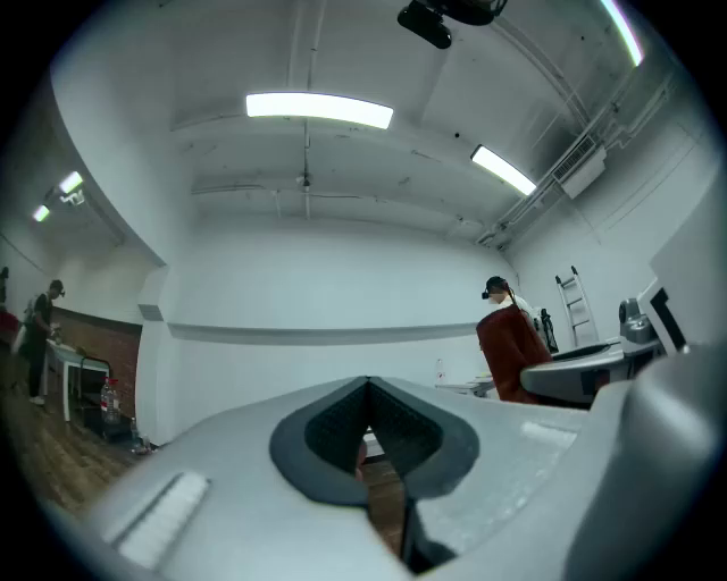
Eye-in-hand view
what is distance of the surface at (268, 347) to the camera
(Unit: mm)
About 1579 mm from the camera.

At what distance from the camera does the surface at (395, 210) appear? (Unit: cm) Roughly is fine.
I'd say 230 cm.

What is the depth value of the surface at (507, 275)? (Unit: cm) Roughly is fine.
It's roughly 287 cm from the lens.

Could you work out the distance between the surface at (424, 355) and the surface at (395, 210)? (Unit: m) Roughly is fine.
Approximately 2.00 m.

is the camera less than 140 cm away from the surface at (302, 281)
No.

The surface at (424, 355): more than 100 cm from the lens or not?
Yes.

